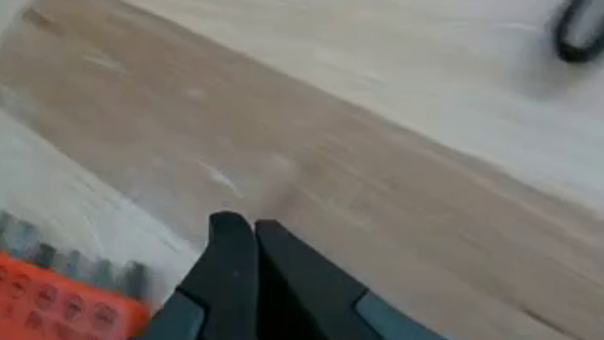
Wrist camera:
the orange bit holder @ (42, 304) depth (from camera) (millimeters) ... 111
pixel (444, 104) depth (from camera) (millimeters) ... 117
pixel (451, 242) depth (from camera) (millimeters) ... 107
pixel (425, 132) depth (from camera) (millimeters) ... 116
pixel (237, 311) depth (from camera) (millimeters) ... 69
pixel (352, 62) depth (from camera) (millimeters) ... 124
